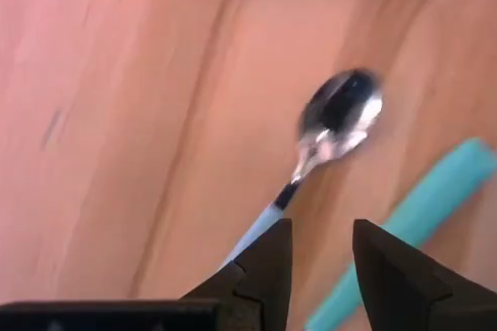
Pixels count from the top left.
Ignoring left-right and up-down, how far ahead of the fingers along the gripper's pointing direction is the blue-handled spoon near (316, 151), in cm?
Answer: 4.7cm.
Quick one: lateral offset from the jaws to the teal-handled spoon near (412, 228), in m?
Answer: Right 0.043m.
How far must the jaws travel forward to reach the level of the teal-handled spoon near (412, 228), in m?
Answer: 0.033m.
